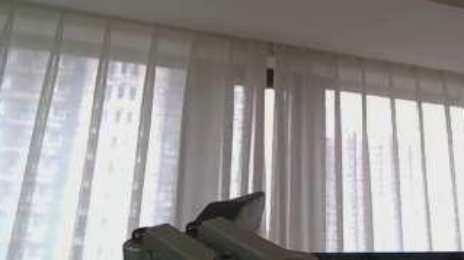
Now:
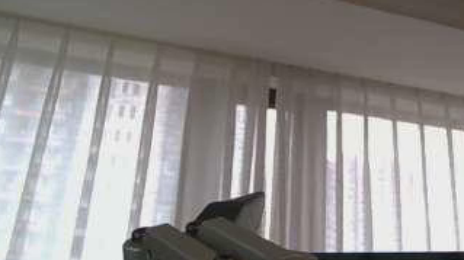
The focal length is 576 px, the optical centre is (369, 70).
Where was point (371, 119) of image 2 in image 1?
[369, 97]
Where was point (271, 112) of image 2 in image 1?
[269, 92]
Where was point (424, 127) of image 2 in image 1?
[422, 104]
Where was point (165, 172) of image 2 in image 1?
[165, 152]
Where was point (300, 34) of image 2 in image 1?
[296, 13]
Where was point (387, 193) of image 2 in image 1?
[386, 170]
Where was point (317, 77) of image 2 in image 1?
[315, 56]
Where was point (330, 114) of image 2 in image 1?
[329, 92]
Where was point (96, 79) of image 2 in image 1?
[94, 61]
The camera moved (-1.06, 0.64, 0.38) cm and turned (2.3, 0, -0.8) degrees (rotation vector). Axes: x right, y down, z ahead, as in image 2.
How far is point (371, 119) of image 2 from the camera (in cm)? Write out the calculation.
Same point in image 1: (369, 97)
Lens distortion: small
Without the rotation = (369, 97) rotated by (-2.3, 0, 0.8) degrees = (368, 120)
Parallax in x = 368 − 371 = -3 px, too small to triangulate
Depth ≈ 307.8 cm
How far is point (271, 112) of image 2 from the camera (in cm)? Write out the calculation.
Same point in image 1: (269, 92)
Lens distortion: small
Without the rotation = (269, 92) rotated by (-2.3, 0, 0.8) degrees = (268, 114)
Parallax in x = 268 − 271 = -3 px, too small to triangulate
Depth ≈ 284.5 cm
